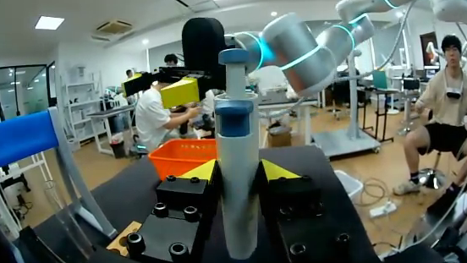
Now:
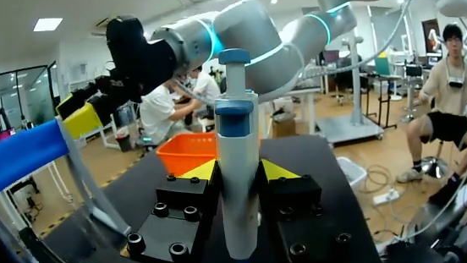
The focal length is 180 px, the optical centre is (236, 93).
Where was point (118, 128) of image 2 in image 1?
[112, 134]
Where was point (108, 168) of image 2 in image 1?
[100, 173]
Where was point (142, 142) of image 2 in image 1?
[136, 149]
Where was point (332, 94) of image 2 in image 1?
[328, 108]
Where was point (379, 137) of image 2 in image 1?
[376, 150]
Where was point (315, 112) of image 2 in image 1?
[312, 126]
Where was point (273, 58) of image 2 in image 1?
moved
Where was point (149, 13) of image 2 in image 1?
[149, 21]
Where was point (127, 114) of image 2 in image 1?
[122, 121]
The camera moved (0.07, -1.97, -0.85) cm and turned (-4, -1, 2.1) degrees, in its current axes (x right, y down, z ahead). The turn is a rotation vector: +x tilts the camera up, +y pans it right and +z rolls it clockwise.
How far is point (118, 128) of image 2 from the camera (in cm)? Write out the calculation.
In image 1: (112, 134)
Lens distortion: too large to triangulate
Depth ≈ 414.1 cm
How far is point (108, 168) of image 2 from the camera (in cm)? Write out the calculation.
In image 1: (100, 173)
Lens distortion: too large to triangulate
Depth ≈ 191.2 cm
